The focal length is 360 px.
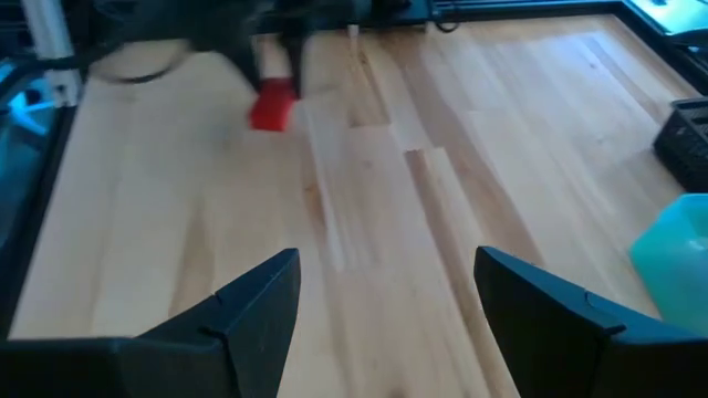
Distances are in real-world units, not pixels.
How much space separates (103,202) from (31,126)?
0.128 metres

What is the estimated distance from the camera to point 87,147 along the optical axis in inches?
13.17

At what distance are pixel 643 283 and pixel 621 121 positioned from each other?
0.676ft

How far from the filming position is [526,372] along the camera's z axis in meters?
0.081

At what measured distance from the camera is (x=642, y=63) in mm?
478

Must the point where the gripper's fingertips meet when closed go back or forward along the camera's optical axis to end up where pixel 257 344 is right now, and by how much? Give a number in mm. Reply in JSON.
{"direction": "back", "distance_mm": 38}

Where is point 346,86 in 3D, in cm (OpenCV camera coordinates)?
(-1.7, -12.8, 40.8)

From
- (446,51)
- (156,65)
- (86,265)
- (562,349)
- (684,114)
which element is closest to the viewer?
(562,349)

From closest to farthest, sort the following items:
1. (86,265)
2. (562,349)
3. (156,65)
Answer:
(562,349), (86,265), (156,65)

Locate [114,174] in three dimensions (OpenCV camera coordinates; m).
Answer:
(-0.223, -0.022, 0.321)

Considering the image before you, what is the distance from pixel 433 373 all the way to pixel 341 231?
0.129 meters

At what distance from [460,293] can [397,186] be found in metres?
0.111

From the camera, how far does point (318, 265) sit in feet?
0.944

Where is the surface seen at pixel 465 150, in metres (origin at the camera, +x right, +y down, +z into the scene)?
(0.106, -0.049, 0.368)

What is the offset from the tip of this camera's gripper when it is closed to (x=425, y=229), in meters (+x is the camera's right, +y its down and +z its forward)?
(0.045, 0.008, 0.205)

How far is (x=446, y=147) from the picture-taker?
0.369 metres

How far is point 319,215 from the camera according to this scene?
1.029ft

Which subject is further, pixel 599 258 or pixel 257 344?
pixel 599 258

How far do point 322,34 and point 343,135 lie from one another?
0.583ft

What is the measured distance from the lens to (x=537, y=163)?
0.366 metres

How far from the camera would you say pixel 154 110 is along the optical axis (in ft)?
1.205

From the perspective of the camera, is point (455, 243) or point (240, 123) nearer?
point (455, 243)

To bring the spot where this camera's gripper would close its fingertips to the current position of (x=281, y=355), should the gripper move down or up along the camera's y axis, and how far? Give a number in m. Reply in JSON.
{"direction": "down", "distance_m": 0.019}

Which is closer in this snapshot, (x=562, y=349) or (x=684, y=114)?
(x=562, y=349)

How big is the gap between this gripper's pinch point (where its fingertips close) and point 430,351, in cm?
17.9

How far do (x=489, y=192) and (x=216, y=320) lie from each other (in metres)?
0.315

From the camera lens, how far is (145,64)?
40.5cm
